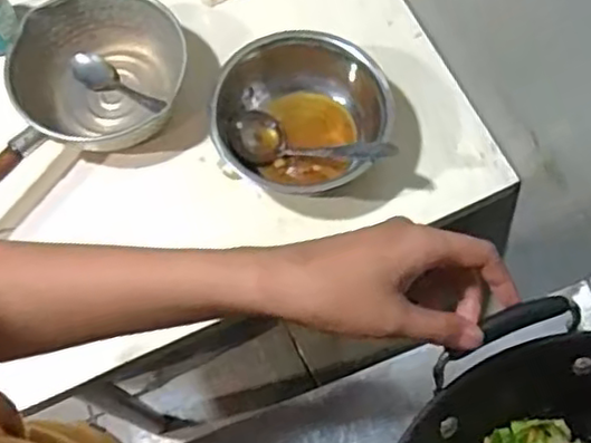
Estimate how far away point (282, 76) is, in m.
0.72
